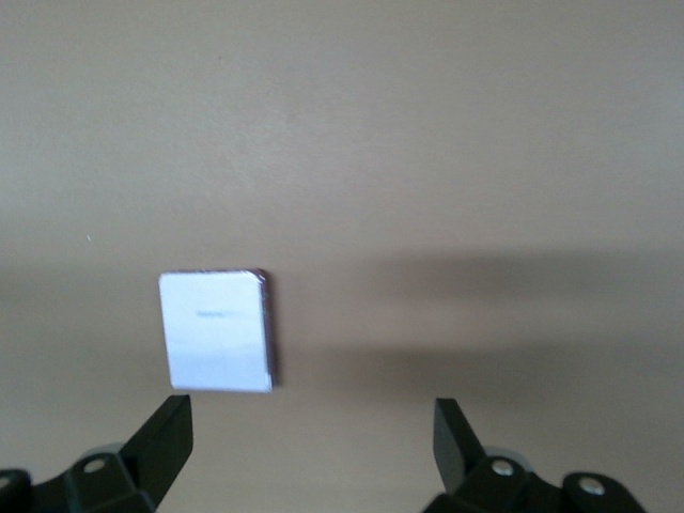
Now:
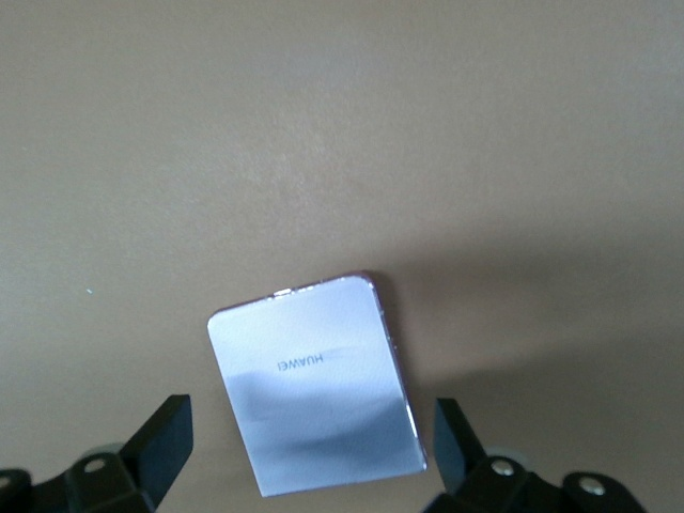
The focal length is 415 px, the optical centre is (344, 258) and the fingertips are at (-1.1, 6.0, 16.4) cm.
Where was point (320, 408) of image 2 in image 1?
[215, 342]
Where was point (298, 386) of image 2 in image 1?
[206, 328]
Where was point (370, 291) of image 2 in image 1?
[256, 283]
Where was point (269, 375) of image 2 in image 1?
[190, 318]
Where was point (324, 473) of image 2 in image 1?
[211, 380]
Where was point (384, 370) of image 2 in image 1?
[255, 328]
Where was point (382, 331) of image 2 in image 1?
[258, 307]
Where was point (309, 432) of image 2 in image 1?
[206, 354]
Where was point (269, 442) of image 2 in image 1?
[183, 356]
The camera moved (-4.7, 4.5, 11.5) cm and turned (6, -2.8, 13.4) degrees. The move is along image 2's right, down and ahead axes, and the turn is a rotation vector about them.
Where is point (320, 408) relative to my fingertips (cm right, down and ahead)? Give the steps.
Same point in image 1: (215, 342)
Lens distortion: small
Corrected for the turn = (215, 342) rotated by (-6, 2.8, -13.4) degrees = (262, 413)
Parallax in x = 262 - 320 = -58 px
Pixels from centre = 262 - 344 = -82 px
Depth = (focal length * move right - pixels from centre * move ahead) / parallax = (415 * (-4.7) - (-82) * 11.5) / (-58) = (-1950.5 - (-943)) / (-58) = -1007.5 / (-58) = 17.4 cm
Right of the camera = (x - centre x) * depth / focal length = (320 - 344) * 17.4 / 415 = -1.0 cm
Down from the camera = (y - centre y) * depth / focal length = (408 - 258) * 17.4 / 415 = 6.3 cm
From the fingertips = (right, down, depth) - fingertips = (-1.0, 6.3, 17.4) - (-1.1, 6.0, 16.4) = (0.1, 0.3, 1.0) cm
Between the fingers? maybe
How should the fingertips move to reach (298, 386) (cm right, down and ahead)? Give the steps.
Same point in image 1: (206, 328)
Lens distortion: small
Corrected for the turn = (206, 328) rotated by (-6, 2.8, -13.4) degrees = (250, 400)
Parallax in x = 250 - 298 = -48 px
Pixels from centre = 250 - 344 = -94 px
Depth = (focal length * move right - pixels from centre * move ahead) / parallax = (415 * (-4.7) - (-94) * 11.5) / (-48) = (-1950.5 - (-1081)) / (-48) = -869.5 / (-48) = 18.1 cm
Right of the camera = (x - centre x) * depth / focal length = (298 - 344) * 18.1 / 415 = -2.0 cm
Down from the camera = (y - centre y) * depth / focal length = (386 - 258) * 18.1 / 415 = 5.6 cm
From the fingertips = (right, down, depth) - fingertips = (-2.0, 5.6, 18.1) - (-1.1, 6.0, 16.4) = (-0.9, -0.4, 1.7) cm
Between the fingers? no
